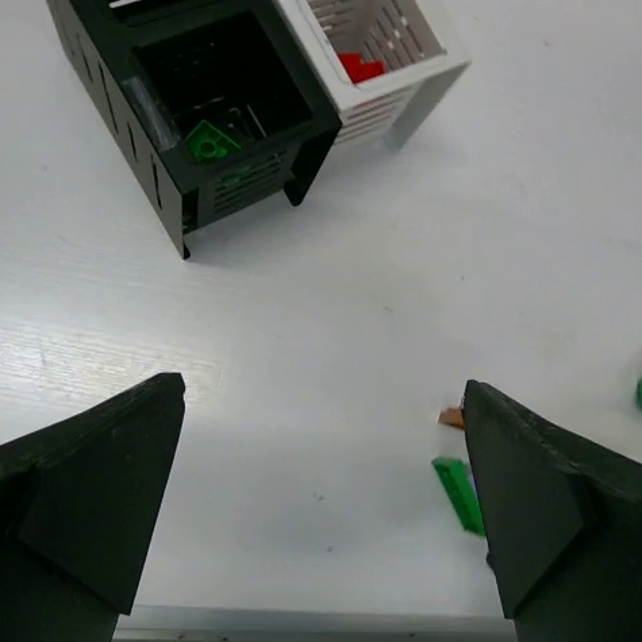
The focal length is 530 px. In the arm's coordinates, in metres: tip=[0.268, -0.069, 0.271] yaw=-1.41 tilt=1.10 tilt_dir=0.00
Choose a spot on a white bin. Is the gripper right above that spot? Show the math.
White bin: at (430, 61)
Where the gripper would land: (231, 416)
Error right in the picture ≈ 0.103 m
Error up in the picture ≈ 0.223 m
Picture right, in the arm's axes = (cos(yaw), sin(yaw)) = (cos(-1.41), sin(-1.41)) = (0.160, -0.987)
Picture up, in the arm's axes = (-sin(yaw), cos(yaw)) = (0.987, 0.160)
Move = error right · picture right + error up · picture up = 0.103 · (0.160, -0.987) + 0.223 · (0.987, 0.160) = (0.237, -0.066) m
New position = tip + move = (0.268, -0.069) + (0.237, -0.066) = (0.505, -0.135) m
Distance to move = √(0.237² + (-0.066)²) = 0.246 m
Lined up (within 0.02 m)? 0.246 ≥ 0.02, so no
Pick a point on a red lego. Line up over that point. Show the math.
Red lego: at (362, 65)
Where the gripper would land: (231, 416)
Error right in the picture ≈ 0.076 m
Error up in the picture ≈ 0.255 m
Picture right, in the arm's axes = (cos(yaw), sin(yaw)) = (cos(-1.41), sin(-1.41)) = (0.160, -0.987)
Picture up, in the arm's axes = (-sin(yaw), cos(yaw)) = (0.987, 0.160)
Move = error right · picture right + error up · picture up = 0.076 · (0.160, -0.987) + 0.255 · (0.987, 0.160) = (0.264, -0.034) m
New position = tip + move = (0.268, -0.069) + (0.264, -0.034) = (0.532, -0.103) m
Distance to move = √(0.264² + (-0.034)²) = 0.266 m
Already lined up (within 0.02 m)? 0.266 ≥ 0.02, so no
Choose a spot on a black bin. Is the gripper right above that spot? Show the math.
Black bin: at (154, 122)
Where the gripper would land: (231, 416)
Error right in the picture ≈ -0.061 m
Error up in the picture ≈ 0.151 m
Picture right, in the arm's axes = (cos(yaw), sin(yaw)) = (cos(-1.41), sin(-1.41)) = (0.160, -0.987)
Picture up, in the arm's axes = (-sin(yaw), cos(yaw)) = (0.987, 0.160)
Move = error right · picture right + error up · picture up = -0.061 · (0.160, -0.987) + 0.151 · (0.987, 0.160) = (0.139, 0.084) m
New position = tip + move = (0.268, -0.069) + (0.139, 0.084) = (0.407, 0.015) m
Distance to move = √(0.139² + 0.084²) = 0.162 m
Lined up (within 0.02 m)? 0.162 ≥ 0.02, so no
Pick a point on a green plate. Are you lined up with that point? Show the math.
Green plate: at (453, 494)
Where the gripper would land: (231, 416)
Error right in the picture ≈ 0.174 m
Error up in the picture ≈ -0.059 m
Picture right, in the arm's axes = (cos(yaw), sin(yaw)) = (cos(-1.41), sin(-1.41)) = (0.160, -0.987)
Picture up, in the arm's axes = (-sin(yaw), cos(yaw)) = (0.987, 0.160)
Move = error right · picture right + error up · picture up = 0.174 · (0.160, -0.987) + (-0.059) · (0.987, 0.160) = (-0.030, -0.181) m
New position = tip + move = (0.268, -0.069) + (-0.030, -0.181) = (0.238, -0.250) m
Distance to move = √((-0.030)² + (-0.181)²) = 0.183 m
Lined up (within 0.02 m)? 0.183 ≥ 0.02, so no
